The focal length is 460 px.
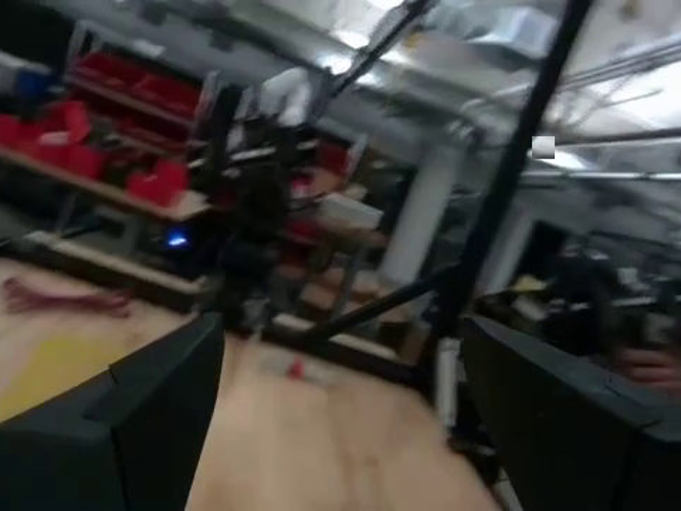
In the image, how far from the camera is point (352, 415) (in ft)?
2.044

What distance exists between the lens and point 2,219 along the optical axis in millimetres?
2903

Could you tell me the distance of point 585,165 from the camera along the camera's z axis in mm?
4823

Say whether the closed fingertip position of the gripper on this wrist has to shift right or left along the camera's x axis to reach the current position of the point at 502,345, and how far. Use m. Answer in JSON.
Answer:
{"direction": "right", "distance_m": 0.029}

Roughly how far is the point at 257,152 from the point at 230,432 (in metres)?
0.344

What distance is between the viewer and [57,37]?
12.384 feet

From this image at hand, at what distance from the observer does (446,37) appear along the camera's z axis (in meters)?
4.066

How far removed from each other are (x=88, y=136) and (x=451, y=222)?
3.810 meters

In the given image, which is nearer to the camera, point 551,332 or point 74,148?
point 551,332

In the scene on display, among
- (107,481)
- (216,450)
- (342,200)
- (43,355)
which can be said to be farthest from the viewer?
(342,200)

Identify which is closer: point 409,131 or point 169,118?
point 169,118

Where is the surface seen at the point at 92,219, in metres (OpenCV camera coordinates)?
(-1.734, -0.254, 3.093)

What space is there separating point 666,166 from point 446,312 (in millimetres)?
4586

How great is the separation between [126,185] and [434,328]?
1.678m

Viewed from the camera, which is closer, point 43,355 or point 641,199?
point 43,355

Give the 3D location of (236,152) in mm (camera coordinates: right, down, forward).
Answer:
(-138, -136, 600)

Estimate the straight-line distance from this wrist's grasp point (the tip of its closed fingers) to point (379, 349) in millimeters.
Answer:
799

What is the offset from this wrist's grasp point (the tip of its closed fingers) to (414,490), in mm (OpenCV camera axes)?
(78, 236, 393)

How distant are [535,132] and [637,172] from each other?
4.563 metres

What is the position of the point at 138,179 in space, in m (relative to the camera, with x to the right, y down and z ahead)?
(-0.891, -0.334, 1.962)

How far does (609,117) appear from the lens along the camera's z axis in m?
4.181

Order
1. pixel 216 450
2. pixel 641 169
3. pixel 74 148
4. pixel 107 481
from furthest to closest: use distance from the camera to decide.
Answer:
1. pixel 641 169
2. pixel 74 148
3. pixel 216 450
4. pixel 107 481

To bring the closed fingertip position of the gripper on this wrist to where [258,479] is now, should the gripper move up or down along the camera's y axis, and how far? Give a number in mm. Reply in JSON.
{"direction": "down", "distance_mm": 186}

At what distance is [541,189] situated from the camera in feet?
16.175

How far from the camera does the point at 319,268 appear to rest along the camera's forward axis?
3.511 metres

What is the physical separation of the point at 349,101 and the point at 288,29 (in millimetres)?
911

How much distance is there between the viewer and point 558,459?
0.076m
